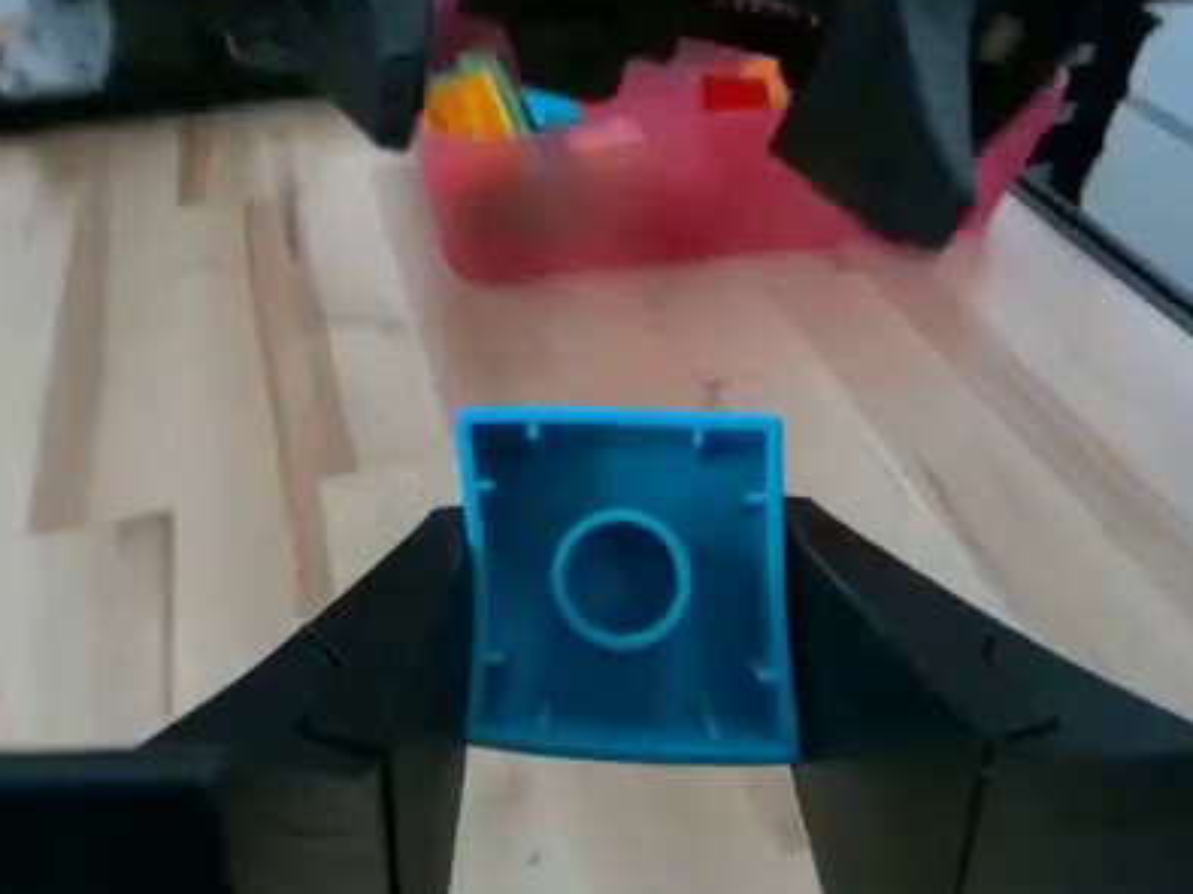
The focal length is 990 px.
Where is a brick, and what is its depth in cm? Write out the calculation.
Position in the image: (628, 580)
Endpoints: (619, 411), (633, 760)
Size in the image = sqrt((633 - 619)**2 + (760 - 411)**2) = 349 px
Real size ~ 3.0 cm
Depth = focal length * real size / size in the image = 990 * 3.0 / 349 = 8.5 cm
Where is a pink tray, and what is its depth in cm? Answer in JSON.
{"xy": [703, 168], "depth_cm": 36.3}
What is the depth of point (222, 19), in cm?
16.8
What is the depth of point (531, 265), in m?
0.379
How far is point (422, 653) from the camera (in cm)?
7.2
